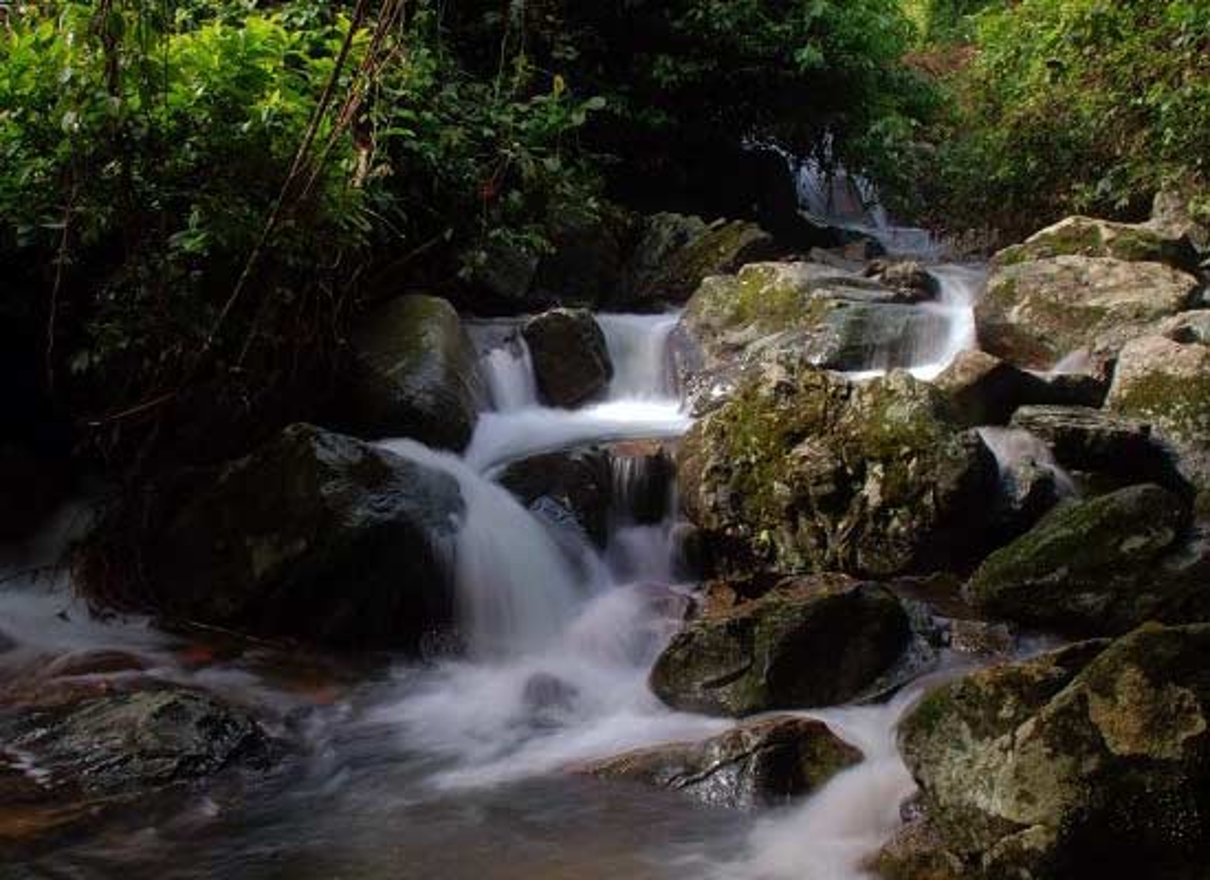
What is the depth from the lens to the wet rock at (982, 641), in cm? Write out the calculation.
Edges: (948, 636), (1015, 643)
Actual size across the line of sight ≈ 31.2 cm
Size in pixels = √((1015 − 948)² + (643 − 636)²) = 67 px
Focal length ≈ 1130 px
Distance = focal length × actual size ÷ size in pixels = 1130 × 31.2 ÷ 67 = 526.2 cm
